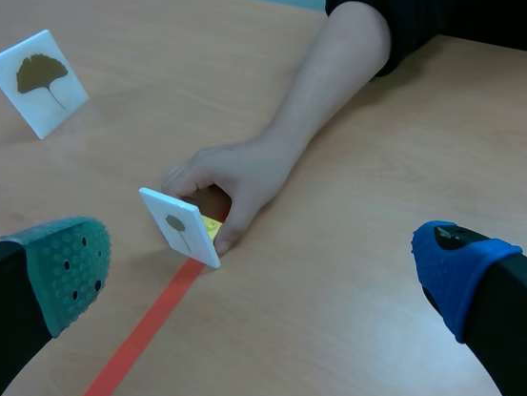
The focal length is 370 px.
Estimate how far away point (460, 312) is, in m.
0.092
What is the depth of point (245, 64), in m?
0.543
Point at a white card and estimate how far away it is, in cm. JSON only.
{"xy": [179, 221], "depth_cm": 31.8}
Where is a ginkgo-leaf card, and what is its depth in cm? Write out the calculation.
Pixel: (33, 73)
Edge pixels: (12, 101), (66, 59)
Span in pixels = √((66 − 12)² + (101 − 59)²) = 68 px
Actual span ≈ 8.6 cm
Depth = focal length × actual span / span in pixels = 370 × 8.6 / 68 = 46.8 cm
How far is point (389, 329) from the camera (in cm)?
31.5
